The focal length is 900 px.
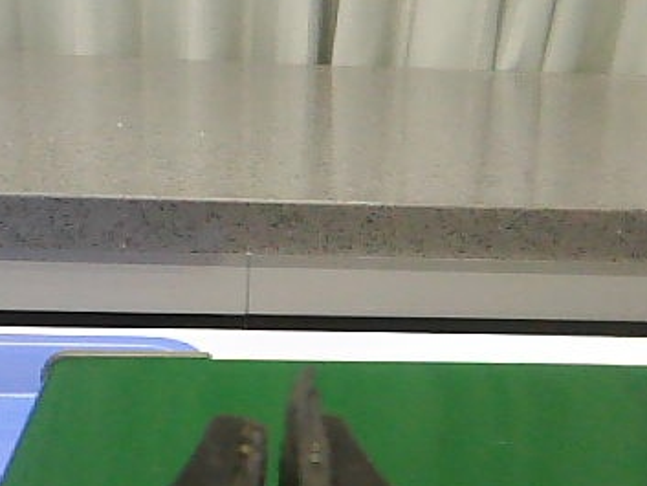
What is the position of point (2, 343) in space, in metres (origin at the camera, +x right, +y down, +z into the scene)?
(-0.180, 0.057, 0.500)

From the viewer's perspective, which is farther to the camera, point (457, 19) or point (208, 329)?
point (457, 19)

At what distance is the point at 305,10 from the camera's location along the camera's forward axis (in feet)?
3.214

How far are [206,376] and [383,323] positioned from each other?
0.746 feet

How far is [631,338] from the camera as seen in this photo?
23.80 inches

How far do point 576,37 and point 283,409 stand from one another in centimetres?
74.7

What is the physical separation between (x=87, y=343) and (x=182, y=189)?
132 mm

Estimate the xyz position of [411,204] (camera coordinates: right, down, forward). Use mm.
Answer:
(57, -25, 586)

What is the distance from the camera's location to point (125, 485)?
337 mm

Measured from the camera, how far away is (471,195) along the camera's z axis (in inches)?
23.78

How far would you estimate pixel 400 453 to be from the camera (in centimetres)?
36.7

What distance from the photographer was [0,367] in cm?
50.1

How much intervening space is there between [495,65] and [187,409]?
0.723m

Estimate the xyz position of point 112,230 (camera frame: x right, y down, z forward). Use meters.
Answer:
(-0.136, -0.008, 0.576)

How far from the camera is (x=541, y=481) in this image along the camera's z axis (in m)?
0.354

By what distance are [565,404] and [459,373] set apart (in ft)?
0.164

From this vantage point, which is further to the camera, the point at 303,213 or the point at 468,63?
the point at 468,63

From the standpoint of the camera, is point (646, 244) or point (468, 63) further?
point (468, 63)

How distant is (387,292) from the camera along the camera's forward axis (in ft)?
2.004

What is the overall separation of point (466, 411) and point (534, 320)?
242 millimetres

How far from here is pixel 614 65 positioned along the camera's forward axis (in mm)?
1023

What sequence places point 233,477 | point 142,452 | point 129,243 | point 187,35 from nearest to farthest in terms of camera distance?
point 233,477 → point 142,452 → point 129,243 → point 187,35

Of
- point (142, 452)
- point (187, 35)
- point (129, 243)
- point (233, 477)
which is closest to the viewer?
point (233, 477)
